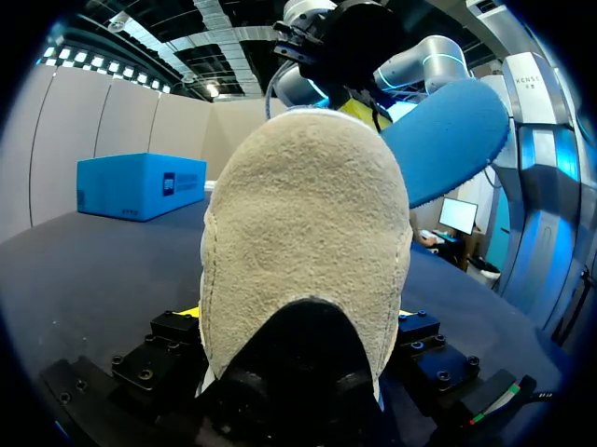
Looking from the camera, how much further away is pixel (192, 108) than pixel (335, 280) in centimetres? Roughly is fine.

194 cm, approximately.

Between pixel (210, 298) and pixel (180, 122), which is nearer the lens?

Pixel (210, 298) is in front.

distance camera pixel (172, 109)
[centimetres] Roughly is fine.

The camera is 175 cm from pixel (172, 109).

If you stretched a string from pixel (210, 298) straight to pixel (172, 109), how long would it be in centimetres? Roughly is fine.

roughly 272 cm

Camera distance of pixel (134, 303) in centimetres? Roughly is fine.

About 12 cm.

Find the depth of pixel (197, 303). [centimetres] Roughly is fine.

14 cm from the camera.

